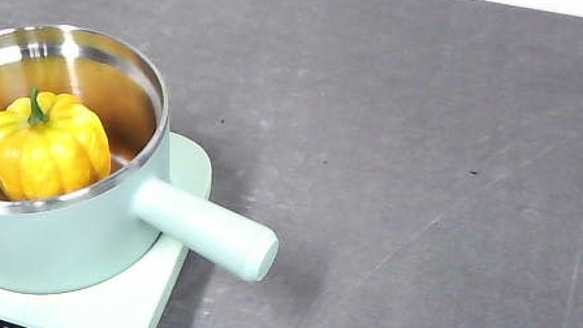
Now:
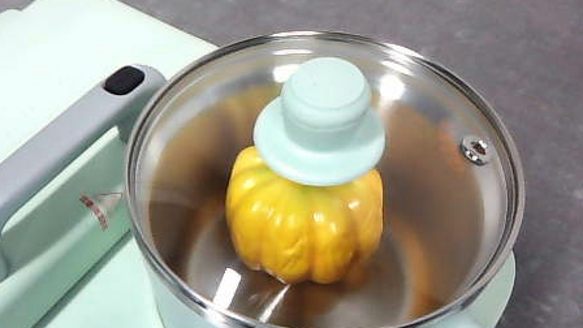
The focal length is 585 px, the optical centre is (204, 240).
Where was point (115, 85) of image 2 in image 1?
out of view
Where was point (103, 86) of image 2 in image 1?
out of view
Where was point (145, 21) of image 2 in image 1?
out of view
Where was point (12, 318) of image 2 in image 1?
out of view
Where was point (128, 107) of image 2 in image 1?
out of view
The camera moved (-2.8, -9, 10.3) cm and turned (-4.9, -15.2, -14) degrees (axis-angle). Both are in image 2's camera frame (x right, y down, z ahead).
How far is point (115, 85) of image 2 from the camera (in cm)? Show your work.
In image 1: out of view, so can't triangulate
Depth by eye ≈ 29.8 cm
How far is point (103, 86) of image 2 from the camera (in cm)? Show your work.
In image 1: out of view, so can't triangulate
Depth by eye ≈ 29.9 cm
